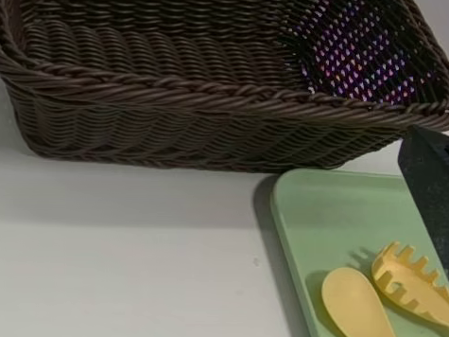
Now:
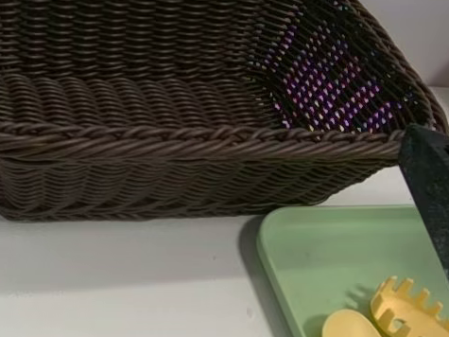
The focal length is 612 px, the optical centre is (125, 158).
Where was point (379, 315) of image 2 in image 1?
[378, 276]
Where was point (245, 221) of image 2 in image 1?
[261, 178]
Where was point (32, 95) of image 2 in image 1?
[70, 41]
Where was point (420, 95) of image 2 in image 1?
[443, 72]
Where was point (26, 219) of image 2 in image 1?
[57, 156]
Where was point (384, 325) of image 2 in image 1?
[382, 285]
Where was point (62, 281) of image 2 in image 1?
[85, 216]
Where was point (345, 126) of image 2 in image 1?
[368, 96]
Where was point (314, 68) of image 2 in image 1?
[344, 38]
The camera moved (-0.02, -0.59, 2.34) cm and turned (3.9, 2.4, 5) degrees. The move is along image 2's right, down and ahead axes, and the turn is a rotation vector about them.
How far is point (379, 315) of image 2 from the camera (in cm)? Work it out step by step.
In image 1: (378, 276)
Lens distortion: small
Corrected for the turn = (378, 276) rotated by (-3.9, -2.4, -5) degrees = (363, 296)
Parallax in y = 296 − 315 = -19 px
Pixels from centre = 296 − 158 = 138 px
Depth = (focal length × move down − pixels from centre × move ahead) / parallax = (612 × (-0.59) − 138 × 2.34) / (-19) = (-361.08 − 322.92) / (-19) = -684 / (-19) = 36.0 cm
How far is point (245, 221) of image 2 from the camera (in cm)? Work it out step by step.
In image 1: (261, 178)
Lens distortion: small
Corrected for the turn = (261, 178) rotated by (-3.9, -2.4, -5) degrees = (238, 209)
Parallax in y = 209 − 221 = -12 px
Pixels from centre = 209 − 158 = 51 px
Depth = (focal length × move down − pixels from centre × move ahead) / parallax = (612 × (-0.59) − 51 × 2.34) / (-12) = (-361.08 − 119.34) / (-12) = -480.42 / (-12) = 40.0 cm
